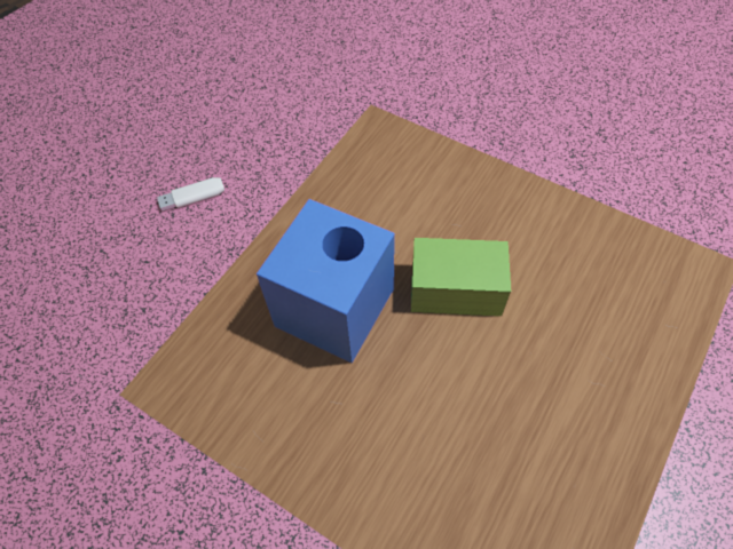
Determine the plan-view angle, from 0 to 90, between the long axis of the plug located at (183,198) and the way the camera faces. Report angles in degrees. 71 degrees
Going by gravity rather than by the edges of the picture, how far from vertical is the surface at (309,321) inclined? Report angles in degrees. 0 degrees
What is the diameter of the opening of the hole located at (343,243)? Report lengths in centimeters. 2.6 cm
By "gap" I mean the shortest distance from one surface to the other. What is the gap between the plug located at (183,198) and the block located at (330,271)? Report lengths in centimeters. 10.2 cm
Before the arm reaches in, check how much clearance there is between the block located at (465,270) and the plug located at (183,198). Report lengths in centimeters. 16.5 cm
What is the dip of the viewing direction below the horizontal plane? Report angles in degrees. 59 degrees
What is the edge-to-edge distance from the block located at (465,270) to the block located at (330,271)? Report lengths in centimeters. 1.3 cm
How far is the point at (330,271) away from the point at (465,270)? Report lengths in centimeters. 9.7 cm
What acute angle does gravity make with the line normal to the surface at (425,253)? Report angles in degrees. 0 degrees
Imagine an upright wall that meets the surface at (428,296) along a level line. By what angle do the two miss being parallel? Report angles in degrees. 0 degrees
